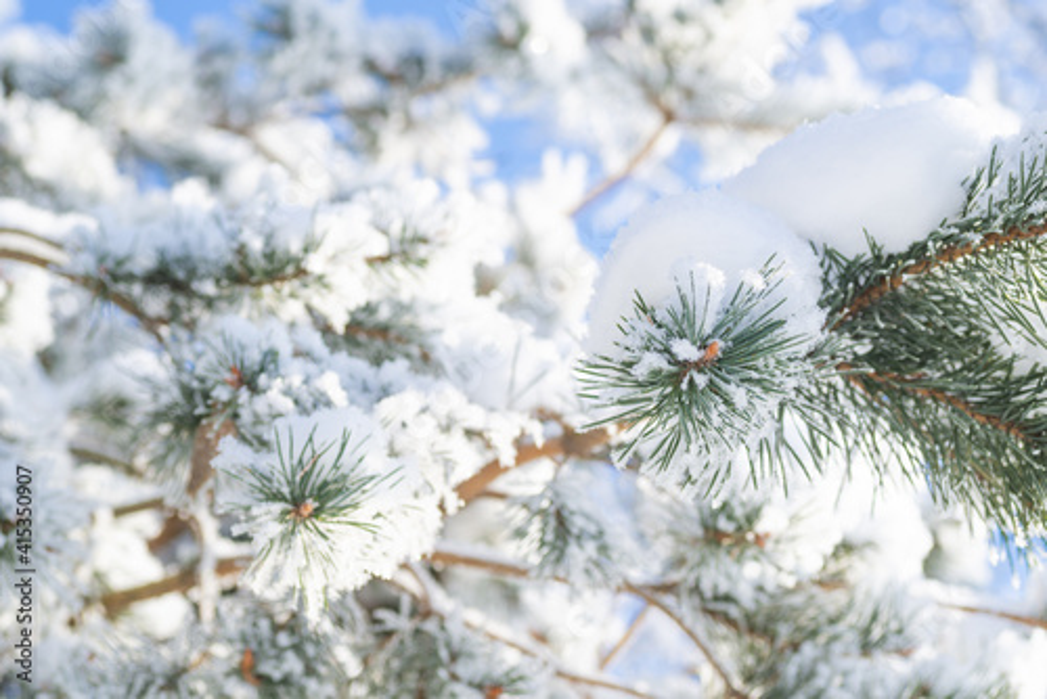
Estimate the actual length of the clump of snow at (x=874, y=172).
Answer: 0.118 m.
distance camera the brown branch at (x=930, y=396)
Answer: 0.430 m.
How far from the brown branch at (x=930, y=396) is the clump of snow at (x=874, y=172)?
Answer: 0.092 m.
